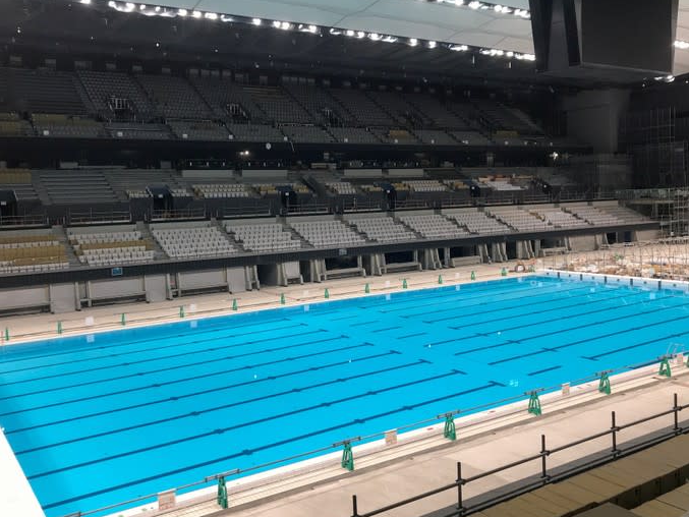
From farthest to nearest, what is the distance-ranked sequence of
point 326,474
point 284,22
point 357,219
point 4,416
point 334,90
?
point 334,90, point 357,219, point 284,22, point 4,416, point 326,474

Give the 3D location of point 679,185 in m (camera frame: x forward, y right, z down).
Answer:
(35.39, 19.43, -4.23)

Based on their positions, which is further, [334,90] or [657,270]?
[334,90]

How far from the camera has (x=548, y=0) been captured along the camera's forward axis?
32.2ft

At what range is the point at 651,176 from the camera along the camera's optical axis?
36.5 metres

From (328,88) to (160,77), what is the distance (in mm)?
9434

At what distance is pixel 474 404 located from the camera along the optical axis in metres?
9.89

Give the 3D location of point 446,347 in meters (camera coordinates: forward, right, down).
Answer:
(13.69, 2.28, 2.00)

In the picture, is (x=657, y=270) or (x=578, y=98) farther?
(x=578, y=98)

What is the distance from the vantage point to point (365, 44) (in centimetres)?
2564

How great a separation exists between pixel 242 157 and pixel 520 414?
23.3m

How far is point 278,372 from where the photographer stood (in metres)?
12.2

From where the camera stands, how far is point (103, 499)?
713 centimetres

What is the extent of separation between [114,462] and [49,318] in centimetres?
1154

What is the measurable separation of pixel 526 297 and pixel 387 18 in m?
10.2

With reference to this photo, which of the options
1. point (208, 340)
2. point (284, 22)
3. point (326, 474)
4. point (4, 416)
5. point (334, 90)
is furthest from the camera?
point (334, 90)

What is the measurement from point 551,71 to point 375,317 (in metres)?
8.98

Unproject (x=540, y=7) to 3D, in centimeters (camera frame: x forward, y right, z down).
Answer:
(985, 319, -408)

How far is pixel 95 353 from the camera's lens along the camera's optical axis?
46.4ft

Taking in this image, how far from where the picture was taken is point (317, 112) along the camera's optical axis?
104 ft

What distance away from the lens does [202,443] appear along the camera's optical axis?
28.6ft

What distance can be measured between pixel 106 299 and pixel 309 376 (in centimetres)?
1118

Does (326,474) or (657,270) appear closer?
(326,474)
